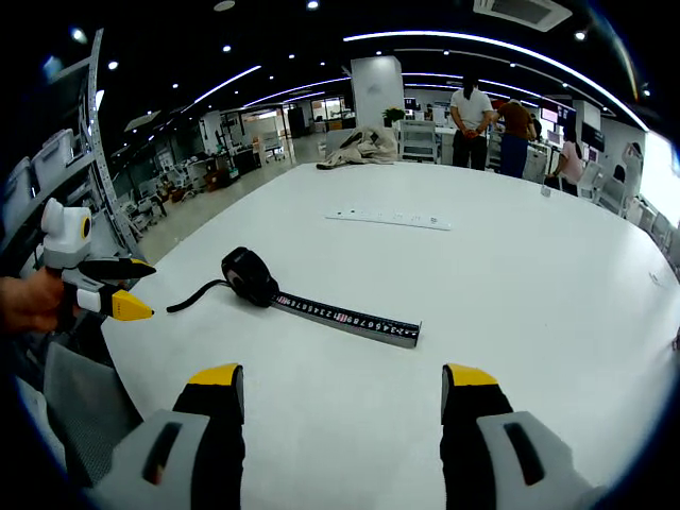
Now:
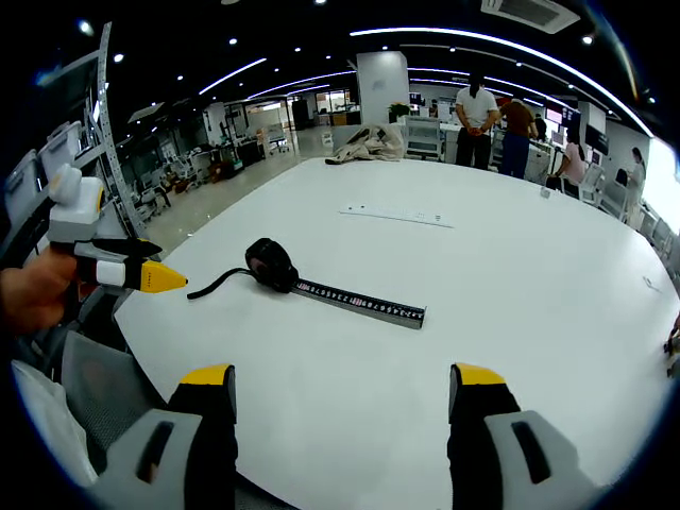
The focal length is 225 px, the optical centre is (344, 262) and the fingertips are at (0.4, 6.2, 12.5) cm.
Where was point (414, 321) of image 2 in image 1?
[408, 340]
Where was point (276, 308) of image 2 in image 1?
[256, 324]
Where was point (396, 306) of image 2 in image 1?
[387, 322]
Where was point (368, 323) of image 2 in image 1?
[355, 341]
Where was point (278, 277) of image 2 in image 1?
[255, 291]
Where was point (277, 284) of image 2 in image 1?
[255, 298]
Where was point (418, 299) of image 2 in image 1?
[409, 312]
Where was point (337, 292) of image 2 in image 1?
[319, 307]
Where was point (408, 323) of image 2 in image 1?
[401, 342]
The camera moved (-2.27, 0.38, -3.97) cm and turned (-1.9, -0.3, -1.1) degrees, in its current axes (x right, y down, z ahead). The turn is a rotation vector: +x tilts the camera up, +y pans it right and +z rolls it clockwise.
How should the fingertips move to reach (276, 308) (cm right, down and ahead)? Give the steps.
In image 1: (256, 324)
Lens distortion: too large to triangulate
Estimated depth: about 35.4 cm
Right of the camera: about -11.1 cm
Down from the camera: about 7.6 cm
Offset = (right, down, depth) - fingertips = (-11.1, 7.6, 35.4) - (0.4, 6.2, 12.5) = (-11.5, 1.4, 22.9) cm
Is that point where the fingertips would close? no
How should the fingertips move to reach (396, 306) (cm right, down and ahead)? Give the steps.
In image 1: (387, 322)
Lens distortion: too large to triangulate
Estimated depth: about 31.7 cm
Right of the camera: about 7.7 cm
Down from the camera: about 6.4 cm
Offset = (right, down, depth) - fingertips = (7.7, 6.4, 31.7) - (0.4, 6.2, 12.5) = (7.3, 0.2, 19.2) cm
Is that point where the fingertips would close? no
